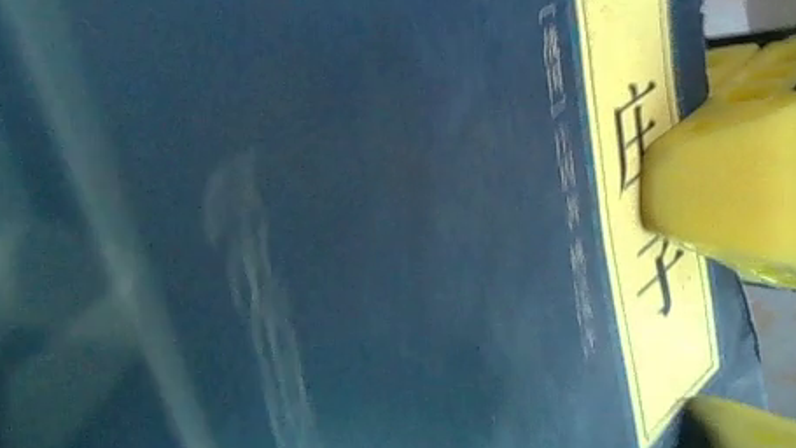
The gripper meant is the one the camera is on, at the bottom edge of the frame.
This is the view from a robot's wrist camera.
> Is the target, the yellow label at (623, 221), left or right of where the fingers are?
right
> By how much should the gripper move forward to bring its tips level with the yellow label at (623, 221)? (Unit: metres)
0.034
